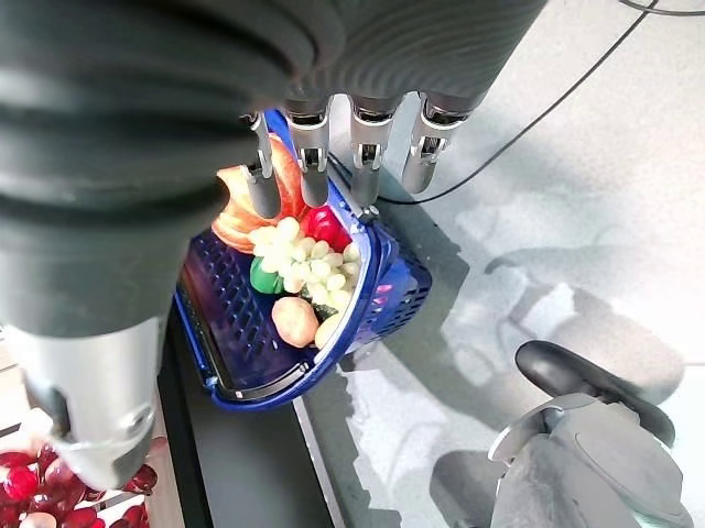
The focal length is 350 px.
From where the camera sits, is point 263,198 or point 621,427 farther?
point 621,427

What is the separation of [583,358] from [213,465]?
21.79 inches

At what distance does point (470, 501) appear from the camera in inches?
24.71

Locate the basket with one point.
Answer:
[387,276]

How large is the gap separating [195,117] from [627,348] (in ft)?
2.173

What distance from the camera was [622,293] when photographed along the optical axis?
1.742ft

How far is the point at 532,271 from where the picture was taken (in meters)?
0.595

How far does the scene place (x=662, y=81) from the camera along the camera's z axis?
52.5cm

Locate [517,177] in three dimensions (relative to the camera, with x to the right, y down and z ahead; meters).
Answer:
(0.317, -0.186, 0.619)

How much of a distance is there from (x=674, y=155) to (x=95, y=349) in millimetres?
727

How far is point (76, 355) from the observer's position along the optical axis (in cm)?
6.2

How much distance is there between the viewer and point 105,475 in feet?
0.253

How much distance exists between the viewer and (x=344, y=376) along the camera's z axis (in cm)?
77.3

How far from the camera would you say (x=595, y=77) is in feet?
1.882

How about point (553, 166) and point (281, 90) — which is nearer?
point (281, 90)

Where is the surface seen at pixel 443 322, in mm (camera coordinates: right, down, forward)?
(203, 76, 667)

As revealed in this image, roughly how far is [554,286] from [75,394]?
0.653 meters

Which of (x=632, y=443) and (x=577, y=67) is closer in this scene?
(x=632, y=443)
